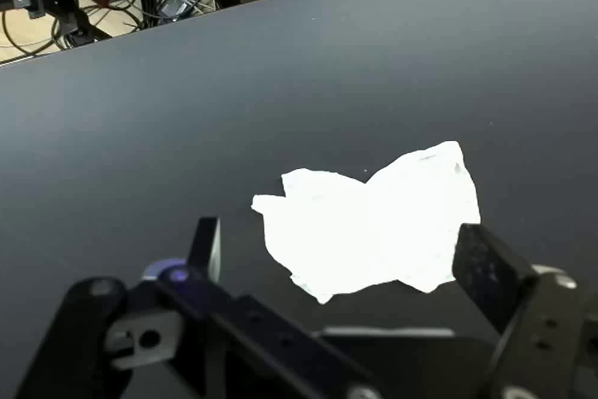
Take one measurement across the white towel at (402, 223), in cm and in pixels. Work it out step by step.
Actual size ≈ 24.2 cm
Edges: (267, 248), (479, 209)
Size in the image = √((479 - 267)² + (248 - 209)²) = 216 px
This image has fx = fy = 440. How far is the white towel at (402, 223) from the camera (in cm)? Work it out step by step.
Distance = focal length · actual size / size in the image = 440 · 24.2 / 216 = 49.3 cm
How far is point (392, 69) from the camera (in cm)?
48.3
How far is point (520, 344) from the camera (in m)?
0.08
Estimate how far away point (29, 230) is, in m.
0.53
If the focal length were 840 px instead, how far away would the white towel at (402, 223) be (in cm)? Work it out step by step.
Distance = focal length · actual size / size in the image = 840 · 24.2 / 216 = 94.1 cm
